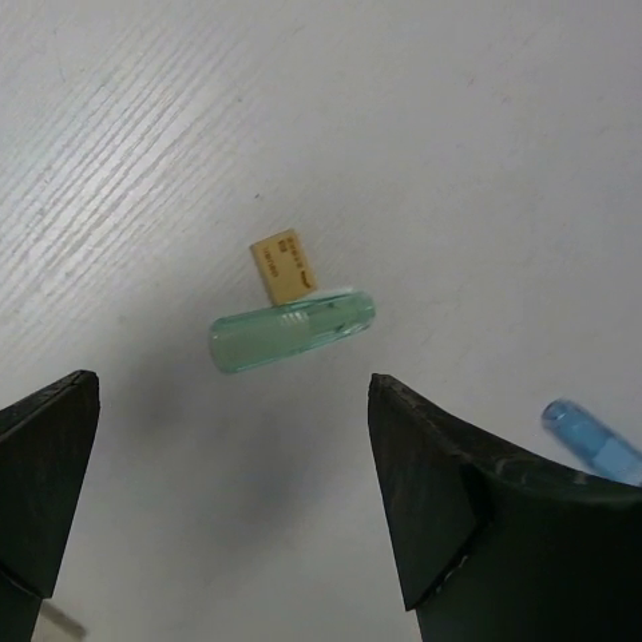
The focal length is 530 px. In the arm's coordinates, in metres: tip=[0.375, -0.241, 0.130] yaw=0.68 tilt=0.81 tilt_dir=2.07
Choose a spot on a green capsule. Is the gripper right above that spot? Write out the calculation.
Green capsule: pixel (289, 331)
Where the gripper would land: (199, 338)
Offset right in the picture ≈ 0.043 m
Offset up in the picture ≈ 0.004 m
Picture right, in the arm's axes = (cos(yaw), sin(yaw)) = (cos(0.68), sin(0.68)) = (0.778, 0.629)
Picture up, in the arm's axes = (-sin(yaw), cos(yaw)) = (-0.629, 0.778)
Move = offset right × picture right + offset up × picture up = 0.043 × (0.778, 0.629) + 0.004 × (-0.629, 0.778) = (0.031, 0.030) m
New position = tip + move = (0.375, -0.241) + (0.031, 0.030) = (0.406, -0.211) m
Distance to move = √(0.031² + 0.030²) = 0.043 m
Lined up (within 0.02 m)? 0.043 ≥ 0.02, so no
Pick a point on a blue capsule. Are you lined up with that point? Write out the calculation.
Blue capsule: pixel (597, 443)
Where the gripper would land: (199, 338)
Offset right in the picture ≈ 0.227 m
Offset up in the picture ≈ -0.065 m
Picture right, in the arm's axes = (cos(yaw), sin(yaw)) = (cos(0.68), sin(0.68)) = (0.778, 0.629)
Picture up, in the arm's axes = (-sin(yaw), cos(yaw)) = (-0.629, 0.778)
Move = offset right × picture right + offset up × picture up = 0.227 × (0.778, 0.629) + (-0.065) × (-0.629, 0.778) = (0.217, 0.092) m
New position = tip + move = (0.375, -0.241) + (0.217, 0.092) = (0.592, -0.149) m
Distance to move = √(0.217² + 0.092²) = 0.236 m
Lined up (within 0.02 m)? 0.236 ≥ 0.02, so no
